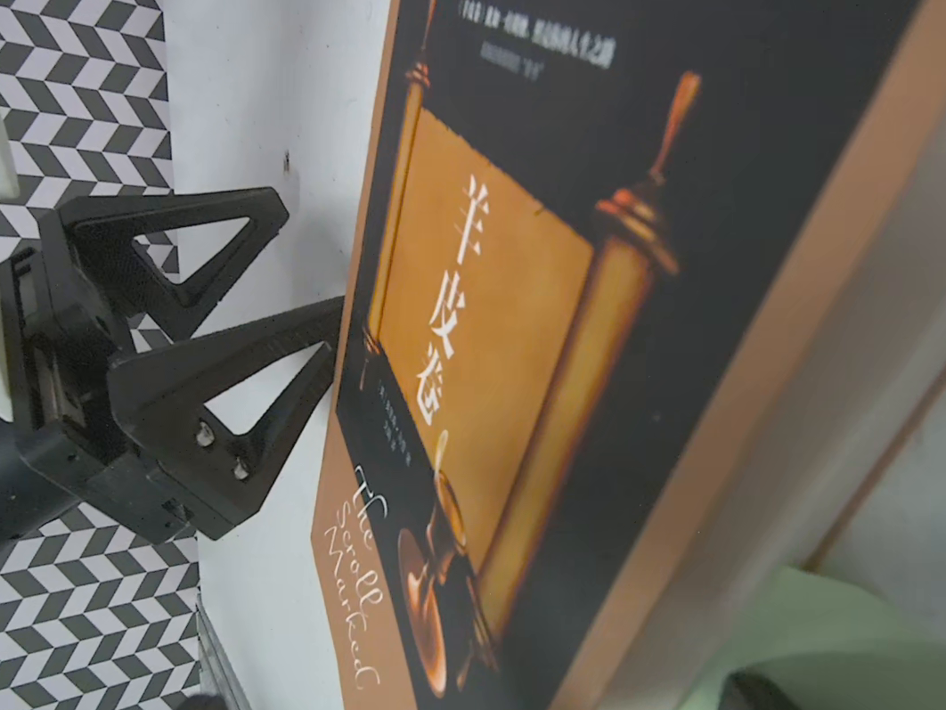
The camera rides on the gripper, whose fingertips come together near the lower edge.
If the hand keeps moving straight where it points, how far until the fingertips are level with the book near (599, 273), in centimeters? ~1.8 centimetres.
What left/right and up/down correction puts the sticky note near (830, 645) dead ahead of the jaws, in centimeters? Right 5.7 centimetres, up 1.8 centimetres.
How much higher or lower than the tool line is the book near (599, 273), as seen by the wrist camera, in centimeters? Up 6.0 centimetres.
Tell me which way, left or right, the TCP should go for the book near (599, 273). Right.
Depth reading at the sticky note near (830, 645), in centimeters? ~8.2 centimetres.
